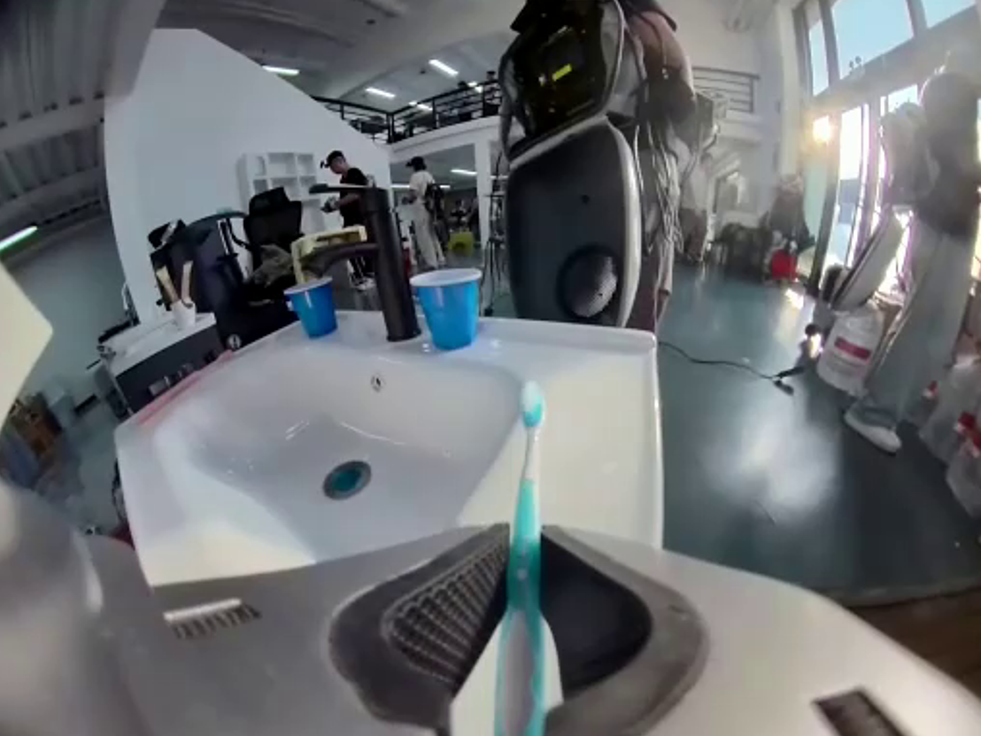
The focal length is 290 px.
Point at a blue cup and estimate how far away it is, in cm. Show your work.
Location: (445, 292)
Edge pixels: (423, 309), (477, 309)
Size in the image = 477 − 423 = 54 px
True size ≈ 5.7 cm
Depth = focal length × true size ÷ size in the image = 290 × 5.7 ÷ 54 = 30.6 cm
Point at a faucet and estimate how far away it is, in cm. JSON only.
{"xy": [385, 238], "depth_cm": 28.5}
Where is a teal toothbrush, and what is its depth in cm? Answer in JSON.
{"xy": [528, 557], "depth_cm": 9.9}
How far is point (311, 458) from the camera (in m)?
0.313
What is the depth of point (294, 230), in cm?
175.6
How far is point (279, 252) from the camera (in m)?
1.699
